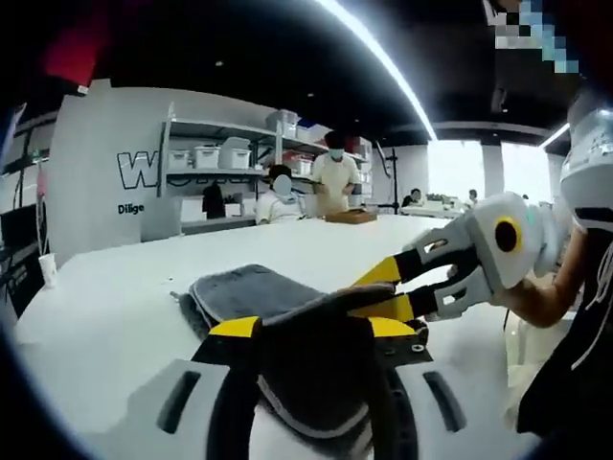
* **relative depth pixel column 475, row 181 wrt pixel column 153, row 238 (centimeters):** 267
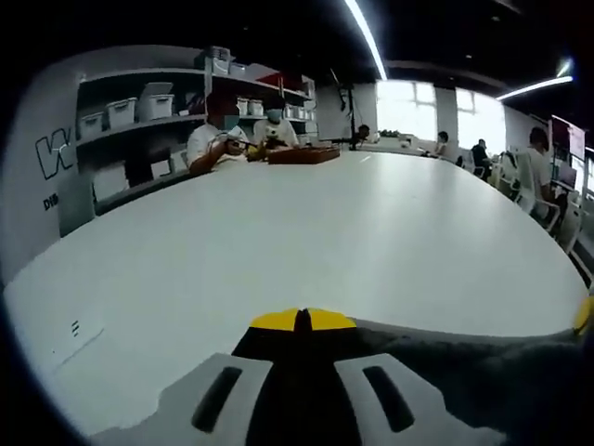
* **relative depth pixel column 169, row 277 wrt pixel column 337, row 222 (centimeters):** -14
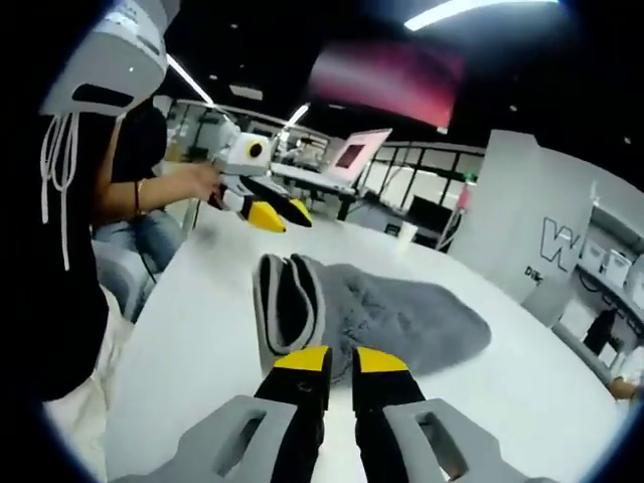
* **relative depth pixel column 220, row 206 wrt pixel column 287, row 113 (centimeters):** -437
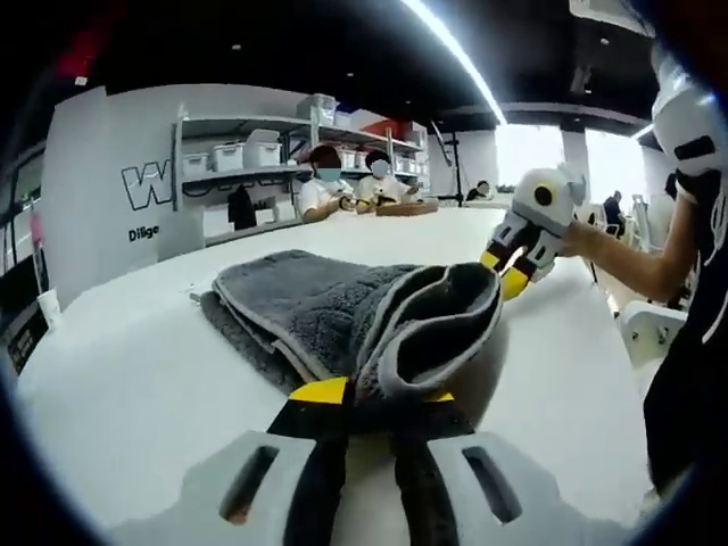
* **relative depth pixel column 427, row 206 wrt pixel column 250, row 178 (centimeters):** -95
